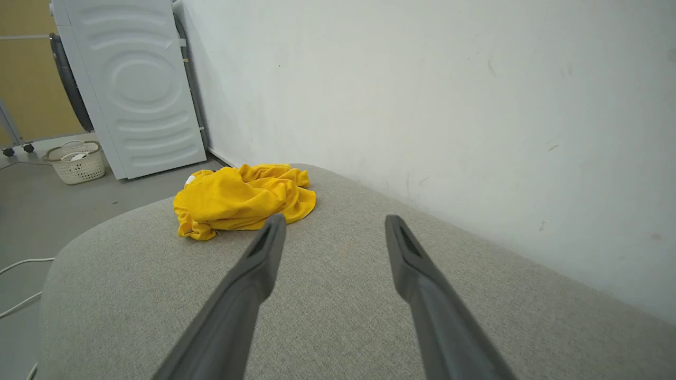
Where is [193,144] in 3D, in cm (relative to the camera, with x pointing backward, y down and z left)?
(-156.1, -26.8, 85.0)

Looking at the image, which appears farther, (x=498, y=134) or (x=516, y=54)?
(x=498, y=134)

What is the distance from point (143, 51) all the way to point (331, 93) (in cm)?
114.4

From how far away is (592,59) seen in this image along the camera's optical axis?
0.311 meters

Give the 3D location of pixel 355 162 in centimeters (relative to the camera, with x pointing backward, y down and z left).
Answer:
(-71.5, -7.1, -5.5)

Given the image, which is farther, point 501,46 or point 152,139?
point 152,139

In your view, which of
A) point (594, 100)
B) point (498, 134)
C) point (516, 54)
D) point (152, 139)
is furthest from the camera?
point (152, 139)

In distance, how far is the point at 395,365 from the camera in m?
0.203

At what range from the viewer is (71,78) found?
1147 mm

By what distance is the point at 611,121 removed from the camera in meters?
0.316

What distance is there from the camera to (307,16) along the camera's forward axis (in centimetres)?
67.2

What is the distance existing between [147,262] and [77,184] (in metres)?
1.691

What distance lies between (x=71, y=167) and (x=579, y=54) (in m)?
2.061

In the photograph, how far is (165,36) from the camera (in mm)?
1270

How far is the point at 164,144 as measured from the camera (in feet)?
4.798

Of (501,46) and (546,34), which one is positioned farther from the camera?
(501,46)

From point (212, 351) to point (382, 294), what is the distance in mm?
232

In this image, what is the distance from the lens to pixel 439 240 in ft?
1.194

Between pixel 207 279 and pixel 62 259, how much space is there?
25.7 centimetres

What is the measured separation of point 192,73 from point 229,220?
1.568 meters

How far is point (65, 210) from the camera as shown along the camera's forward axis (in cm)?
121.2

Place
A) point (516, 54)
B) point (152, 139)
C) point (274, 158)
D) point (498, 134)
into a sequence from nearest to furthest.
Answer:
point (516, 54), point (498, 134), point (274, 158), point (152, 139)

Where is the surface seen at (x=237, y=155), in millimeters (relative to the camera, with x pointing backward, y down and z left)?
(-1410, -181, 528)
